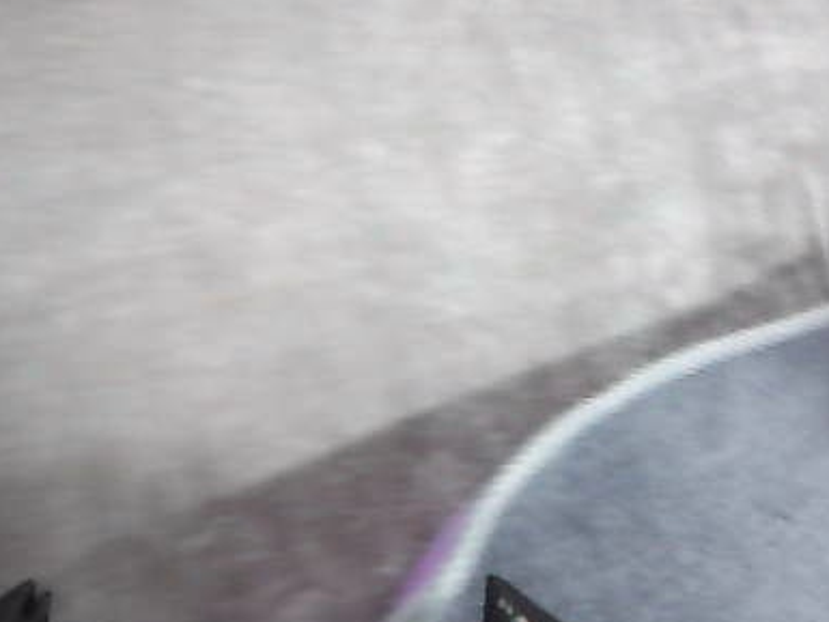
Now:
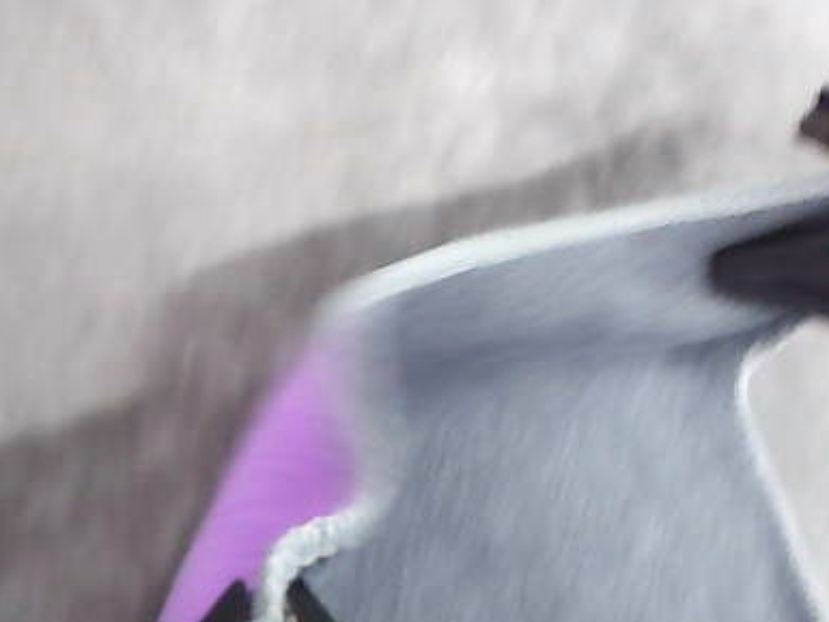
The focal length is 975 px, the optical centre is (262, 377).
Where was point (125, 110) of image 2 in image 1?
[379, 245]
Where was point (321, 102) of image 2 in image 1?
[548, 237]
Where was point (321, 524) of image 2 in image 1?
moved
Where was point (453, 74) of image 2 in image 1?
[669, 210]
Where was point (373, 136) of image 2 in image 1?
[593, 269]
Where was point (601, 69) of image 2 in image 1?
[812, 205]
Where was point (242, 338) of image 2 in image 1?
[468, 456]
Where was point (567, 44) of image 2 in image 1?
[779, 180]
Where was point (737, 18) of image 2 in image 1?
out of view
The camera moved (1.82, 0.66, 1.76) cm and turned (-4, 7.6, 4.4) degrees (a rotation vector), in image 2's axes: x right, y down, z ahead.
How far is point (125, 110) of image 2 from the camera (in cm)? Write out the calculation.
In image 1: (379, 245)
Lens distortion: small
With the camera's turn undone = (379, 245) rotated by (4, -7.6, -4.4) degrees = (237, 172)
Parallax in x = 237 - 125 = 112 px
Pixels from centre = 237 - 262 = -25 px
Depth = (focal length · move right - pixels from centre · move ahead) / parallax = (975 · 1.82 - (-25) · 1.76) / 112 = (1774.5 - (-44)) / 112 = 1818.5 / 112 = 16.2 cm
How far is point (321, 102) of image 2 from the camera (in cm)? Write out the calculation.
In image 1: (548, 237)
Lens distortion: small
With the camera's turn undone = (548, 237) rotated by (4, -7.6, -4.4) degrees = (401, 155)
Parallax in x = 401 - 321 = 80 px
Pixels from centre = 401 - 262 = 139 px
Depth = (focal length · move right - pixels from centre · move ahead) / parallax = (975 · 1.82 - 139 · 1.76) / 80 = (1774.5 - 244.64) / 80 = 1529.86 / 80 = 19.1 cm
